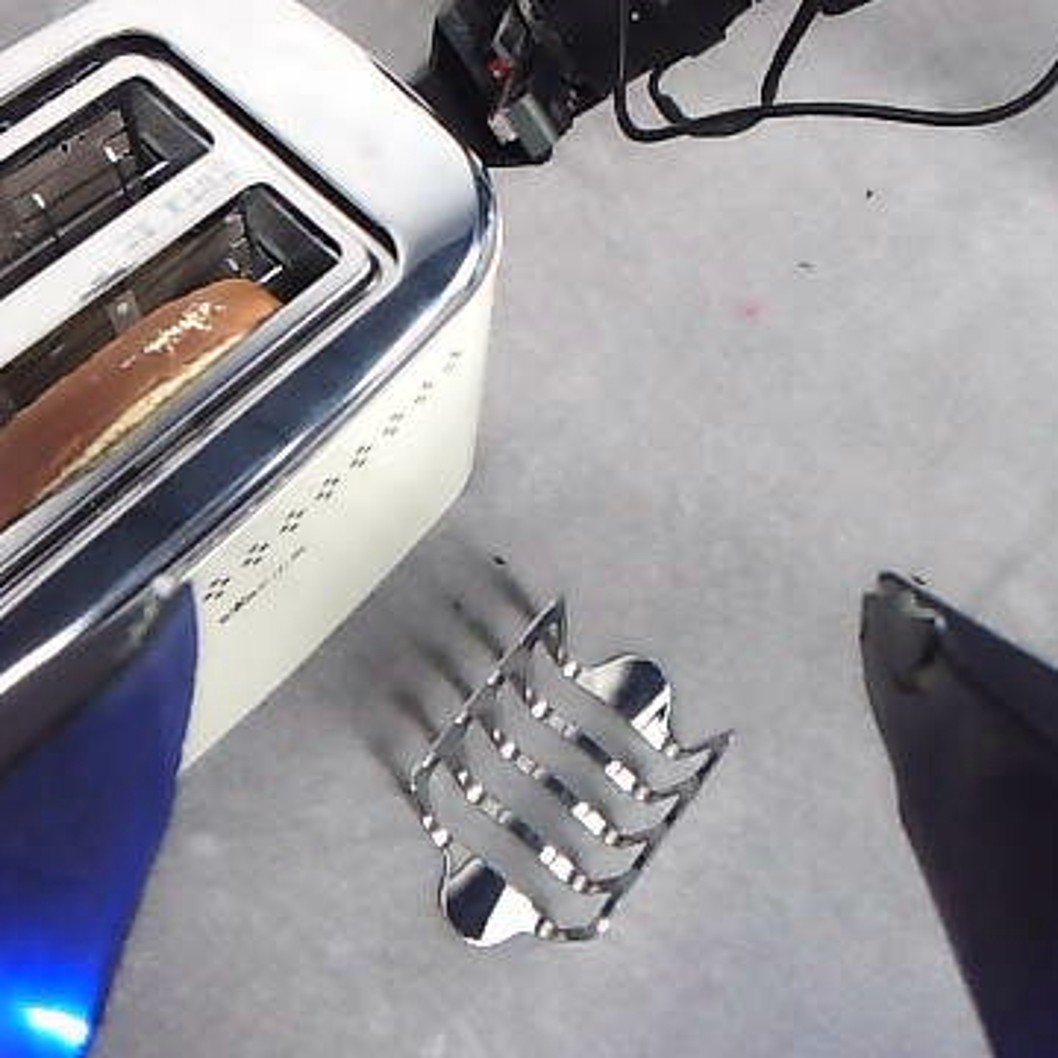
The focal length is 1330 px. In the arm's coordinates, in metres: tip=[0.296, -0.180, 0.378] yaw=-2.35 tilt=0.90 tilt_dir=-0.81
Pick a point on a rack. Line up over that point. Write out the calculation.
Rack: at (553, 780)
Spot straight below the gripper: (492, 1007)
Error right in the image ≈ 0.022 m
Error up in the image ≈ 0.073 m
Image right, in the arm's axes = (cos(yaw), sin(yaw)) = (cos(-2.35), sin(-2.35)) = (-0.703, -0.711)
Image up, in the arm's axes = (-sin(yaw), cos(yaw)) = (0.711, -0.703)
Move = error right * image right + error up * image up = 0.022 * (-0.703, -0.711) + 0.073 * (0.711, -0.703) = (0.036, -0.067) m
Goal = tip + move = (0.296, -0.180) + (0.036, -0.067) = (0.332, -0.247) m
Distance to move = sqrt(0.036^2 + (-0.067)^2) = 0.076 m
Lined up to begin with (within 0.02 m)? 0.076 >= 0.02, so no
